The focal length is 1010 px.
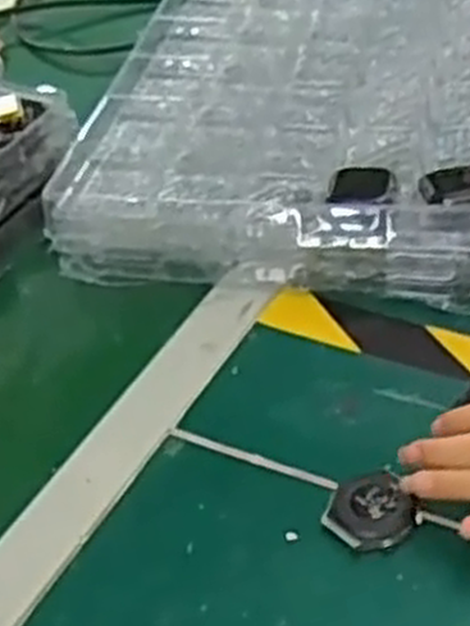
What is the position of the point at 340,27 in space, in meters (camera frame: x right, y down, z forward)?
(0.090, -0.238, 0.886)

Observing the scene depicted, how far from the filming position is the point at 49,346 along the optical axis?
0.807 metres

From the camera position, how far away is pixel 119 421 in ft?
1.930

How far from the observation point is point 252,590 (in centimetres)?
48.8

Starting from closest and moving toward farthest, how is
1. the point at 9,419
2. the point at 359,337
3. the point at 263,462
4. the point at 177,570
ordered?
1. the point at 177,570
2. the point at 263,462
3. the point at 359,337
4. the point at 9,419

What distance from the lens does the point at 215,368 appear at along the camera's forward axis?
0.618 m

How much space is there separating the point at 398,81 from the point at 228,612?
465 millimetres

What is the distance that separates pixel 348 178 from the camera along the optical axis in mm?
660

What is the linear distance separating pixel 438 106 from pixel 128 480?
14.64 inches

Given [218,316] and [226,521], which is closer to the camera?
[226,521]

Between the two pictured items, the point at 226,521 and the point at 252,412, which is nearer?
the point at 226,521

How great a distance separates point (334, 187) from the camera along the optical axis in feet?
2.154

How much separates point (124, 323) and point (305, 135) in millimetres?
189

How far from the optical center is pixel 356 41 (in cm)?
86.2

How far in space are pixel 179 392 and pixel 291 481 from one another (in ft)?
0.328

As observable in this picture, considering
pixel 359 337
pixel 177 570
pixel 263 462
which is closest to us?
pixel 177 570

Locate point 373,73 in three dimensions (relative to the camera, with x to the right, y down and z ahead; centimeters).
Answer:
(10.8, -18.4, 81.3)

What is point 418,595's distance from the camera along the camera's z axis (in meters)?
0.475

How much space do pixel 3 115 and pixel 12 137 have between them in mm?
27

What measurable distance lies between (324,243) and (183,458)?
177mm

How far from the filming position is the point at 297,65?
0.839m

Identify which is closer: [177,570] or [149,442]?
[177,570]

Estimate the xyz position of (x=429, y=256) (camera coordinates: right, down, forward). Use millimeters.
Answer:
(121, -34, 633)
